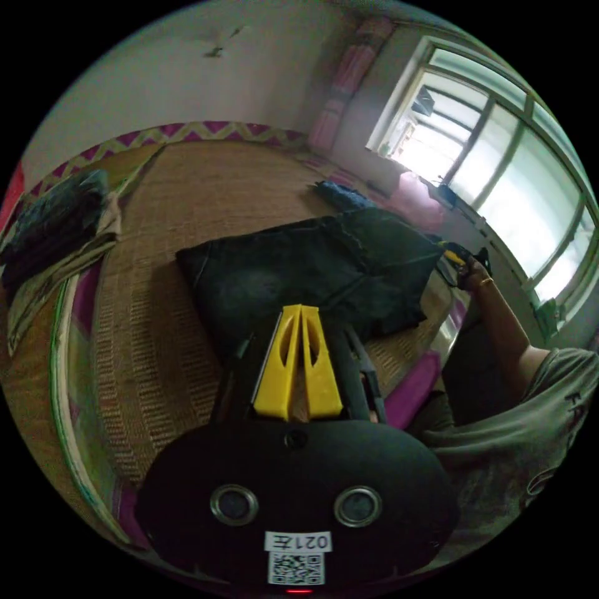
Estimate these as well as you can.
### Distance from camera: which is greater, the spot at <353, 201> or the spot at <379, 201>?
The spot at <379, 201>.

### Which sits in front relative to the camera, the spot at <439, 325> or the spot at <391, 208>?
The spot at <439, 325>.

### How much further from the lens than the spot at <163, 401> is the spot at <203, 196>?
274 mm.

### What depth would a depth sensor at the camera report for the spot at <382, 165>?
1188 mm.

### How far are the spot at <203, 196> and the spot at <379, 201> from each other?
1060 mm.

